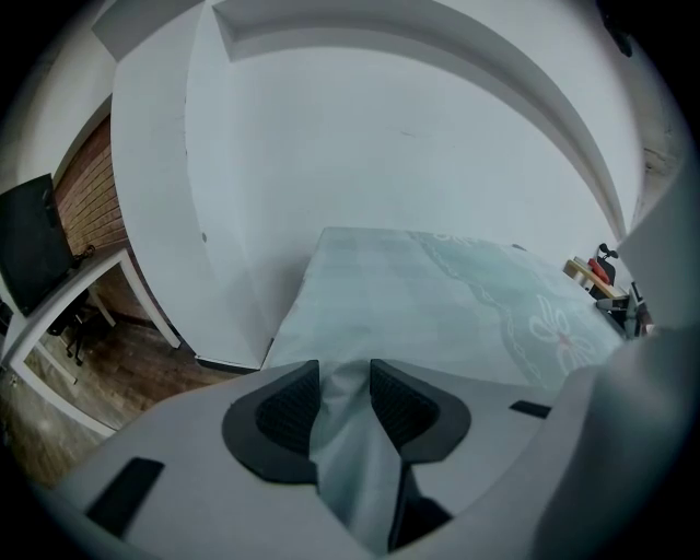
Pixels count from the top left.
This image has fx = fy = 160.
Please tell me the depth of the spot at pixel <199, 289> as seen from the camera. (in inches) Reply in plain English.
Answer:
The estimated depth of the spot at pixel <199, 289> from the camera is 18.7 in.
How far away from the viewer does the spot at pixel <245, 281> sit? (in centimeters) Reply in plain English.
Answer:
The z-distance from the camera to the spot at pixel <245, 281> is 63.1 cm.
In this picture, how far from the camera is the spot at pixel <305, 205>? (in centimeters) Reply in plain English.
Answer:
The range from the camera to the spot at pixel <305, 205> is 53.7 cm.
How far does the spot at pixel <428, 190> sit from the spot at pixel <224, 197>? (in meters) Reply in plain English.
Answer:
Between the spot at pixel <224, 197> and the spot at pixel <428, 190>, the distance is 0.716 m.
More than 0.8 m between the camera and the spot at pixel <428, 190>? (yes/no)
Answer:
no
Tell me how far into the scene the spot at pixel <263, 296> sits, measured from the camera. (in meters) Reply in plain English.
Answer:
The camera is separated from the spot at pixel <263, 296> by 0.725 m.
